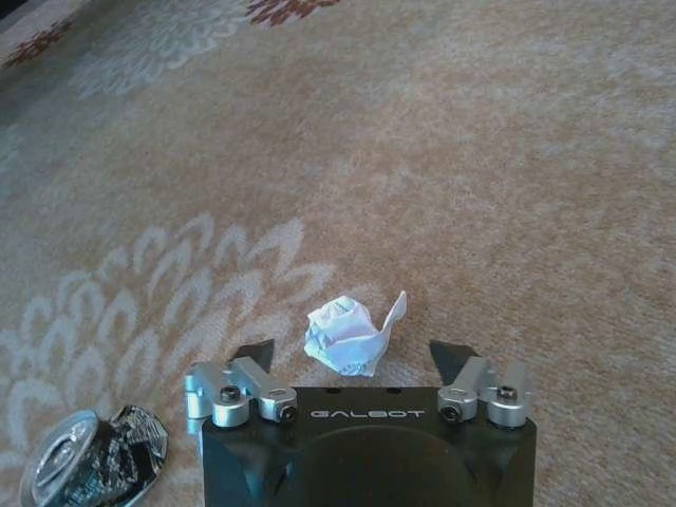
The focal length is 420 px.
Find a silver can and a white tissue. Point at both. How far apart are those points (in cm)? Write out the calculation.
Silver can: pixel (92, 462), depth ≈ 22.7 cm
White tissue: pixel (343, 338), depth ≈ 23.4 cm
Offset in the image plane ≈ 15.5 cm
Depth offset = 23.4 - 22.7 = 0.7 cm
Distance = √(offset in the image plane² + depth offset²) = √(15.5² + 0.7²) = 15.5 cm
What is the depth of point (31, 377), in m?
0.341
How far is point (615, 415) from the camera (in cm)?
19.3
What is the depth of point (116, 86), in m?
0.662
